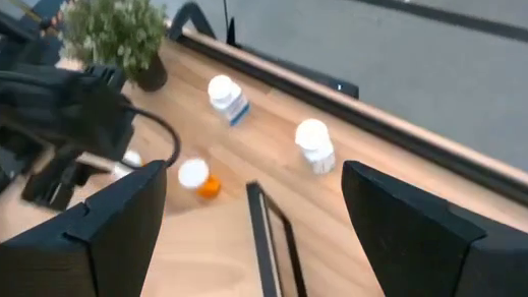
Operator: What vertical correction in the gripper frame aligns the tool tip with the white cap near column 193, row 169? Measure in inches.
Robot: The up/down move of the end effector in its own frame that lines it up with the white cap near column 193, row 169 is 7.2 inches down.
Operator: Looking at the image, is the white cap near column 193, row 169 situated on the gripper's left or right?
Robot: Confirmed: left.
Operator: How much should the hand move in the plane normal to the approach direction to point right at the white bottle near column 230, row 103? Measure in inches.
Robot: The gripper should go 0.2 inches left and 4.3 inches down.
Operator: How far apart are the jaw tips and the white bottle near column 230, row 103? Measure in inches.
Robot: approx 16.2 inches
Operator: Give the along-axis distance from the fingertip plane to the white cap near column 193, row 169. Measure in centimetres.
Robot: 31.8 centimetres in the pointing direction.
